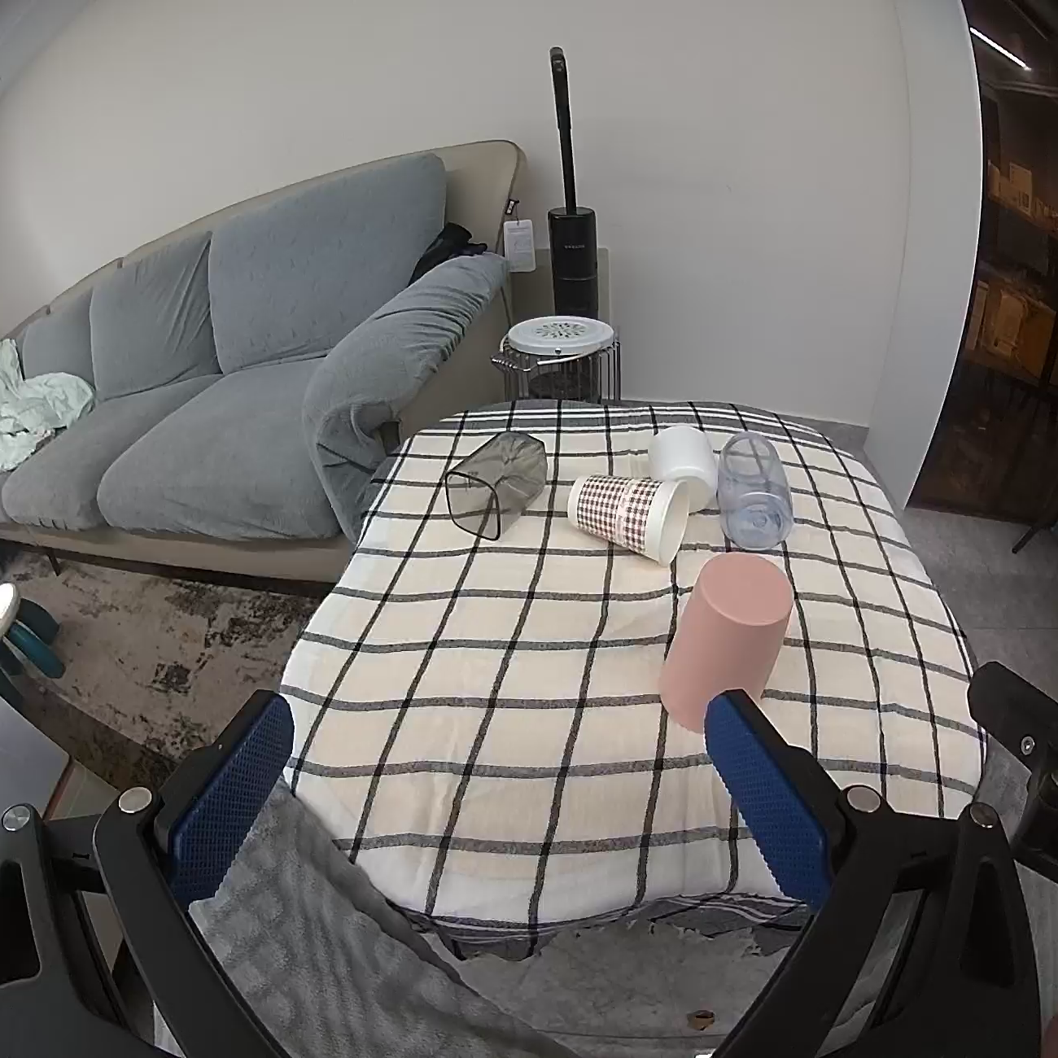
**Question:** Picture a shutter sliding up over the image from the bottom. Which gets covered first: the white cup at [684, 460] or the pink cup at [728, 639]?
**Answer:** the pink cup

**Question:** With a depth crop keeping only points farther than some threshold, which of the white lid or the checked paper cup at [627, 509] could be kept while the other is removed?
**Answer:** the white lid

**Question:** To drag a selection box from the center of the white lid to the center of the pink cup at [728, 639] in top-origin pixel coordinates, would the y displacement be negative or positive?
**Answer:** positive

**Question:** To wedge a folded napkin into the gap between the white cup at [684, 460] and the smoky grey cup at [496, 484], which side of the white cup at [684, 460] should it go against, from the camera's view: right or left?
**Answer:** left

**Question:** To touch the white lid and then the pink cup at [728, 639], should the gripper travel to the right or left?
**Answer:** right

